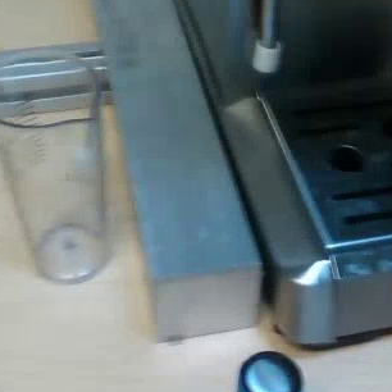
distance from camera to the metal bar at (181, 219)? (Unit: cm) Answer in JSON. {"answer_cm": 36.8}
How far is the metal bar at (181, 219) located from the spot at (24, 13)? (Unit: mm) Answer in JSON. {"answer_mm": 273}
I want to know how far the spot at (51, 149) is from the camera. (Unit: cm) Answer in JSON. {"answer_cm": 33.1}
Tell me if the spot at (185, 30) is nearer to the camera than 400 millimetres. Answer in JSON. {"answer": false}
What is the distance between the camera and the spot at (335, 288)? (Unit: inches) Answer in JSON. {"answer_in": 13.6}
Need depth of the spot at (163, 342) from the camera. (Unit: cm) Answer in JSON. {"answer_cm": 38.1}
